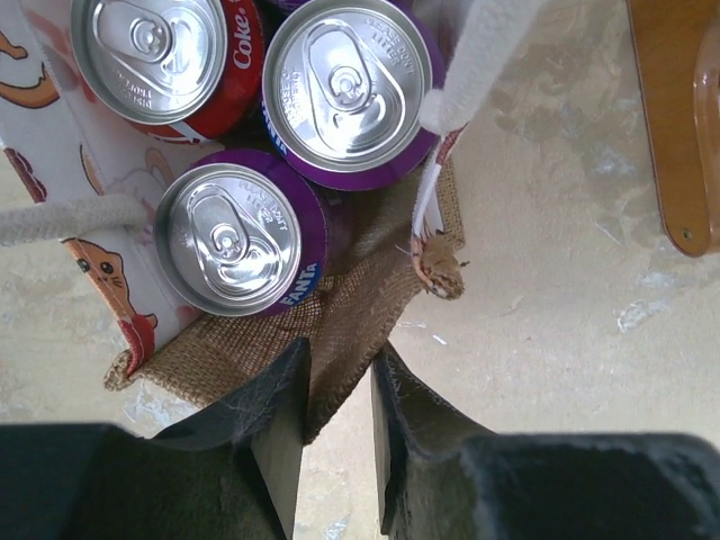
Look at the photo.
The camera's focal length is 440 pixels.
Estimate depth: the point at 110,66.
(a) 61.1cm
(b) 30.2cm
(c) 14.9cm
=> c
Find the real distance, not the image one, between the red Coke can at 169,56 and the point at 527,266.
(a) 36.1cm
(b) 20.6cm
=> b
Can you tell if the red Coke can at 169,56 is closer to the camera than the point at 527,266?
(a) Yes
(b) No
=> a
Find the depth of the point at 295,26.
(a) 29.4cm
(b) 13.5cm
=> b
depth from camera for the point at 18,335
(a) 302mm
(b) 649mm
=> a
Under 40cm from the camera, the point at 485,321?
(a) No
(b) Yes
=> b
